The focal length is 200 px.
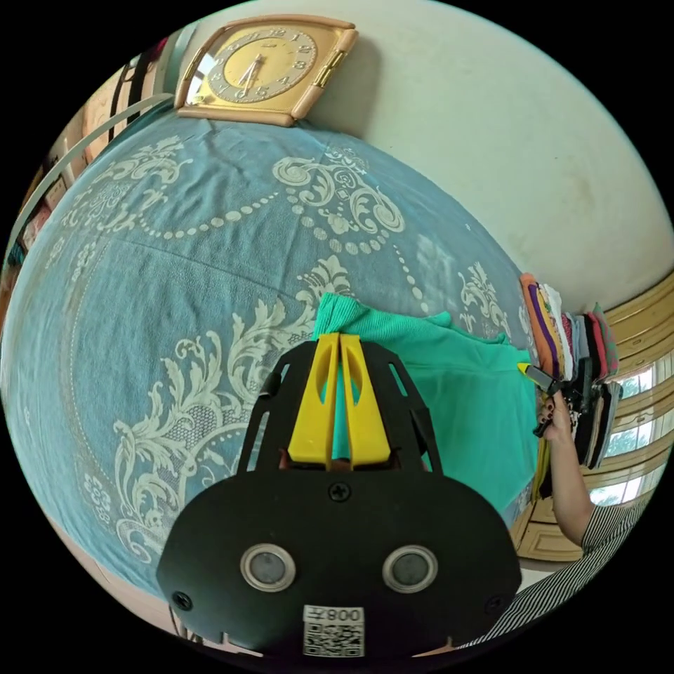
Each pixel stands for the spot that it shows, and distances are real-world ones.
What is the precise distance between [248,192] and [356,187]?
229 millimetres

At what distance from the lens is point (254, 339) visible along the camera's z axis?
8.05 inches

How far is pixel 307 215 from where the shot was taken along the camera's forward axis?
27.6 centimetres

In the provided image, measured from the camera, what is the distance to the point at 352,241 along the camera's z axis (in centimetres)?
30.1

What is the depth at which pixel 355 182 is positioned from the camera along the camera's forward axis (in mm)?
352

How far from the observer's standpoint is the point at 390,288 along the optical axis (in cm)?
30.6

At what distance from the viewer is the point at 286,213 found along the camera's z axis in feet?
0.861

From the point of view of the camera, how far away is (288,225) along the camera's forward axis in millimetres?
258

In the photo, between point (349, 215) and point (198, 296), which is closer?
point (198, 296)

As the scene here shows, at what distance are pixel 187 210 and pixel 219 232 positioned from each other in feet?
0.249

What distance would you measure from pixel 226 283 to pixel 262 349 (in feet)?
0.300

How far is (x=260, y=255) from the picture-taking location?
0.756 feet

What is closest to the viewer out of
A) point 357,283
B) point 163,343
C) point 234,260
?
point 163,343

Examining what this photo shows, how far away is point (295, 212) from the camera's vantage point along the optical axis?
270mm

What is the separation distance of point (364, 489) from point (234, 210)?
0.341 metres

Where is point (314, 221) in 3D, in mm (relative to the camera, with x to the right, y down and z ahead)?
(-41, -191, 279)

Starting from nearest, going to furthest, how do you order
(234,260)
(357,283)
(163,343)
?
(163,343), (234,260), (357,283)

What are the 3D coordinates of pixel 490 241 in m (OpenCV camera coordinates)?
(0.639, -0.421, 0.624)

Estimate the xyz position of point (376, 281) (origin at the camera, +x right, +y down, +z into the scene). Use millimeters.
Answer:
(58, -94, 298)

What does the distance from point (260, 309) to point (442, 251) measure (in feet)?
1.416

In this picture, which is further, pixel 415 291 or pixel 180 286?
pixel 415 291

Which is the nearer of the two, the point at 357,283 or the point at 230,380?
the point at 230,380

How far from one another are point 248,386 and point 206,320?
0.286ft
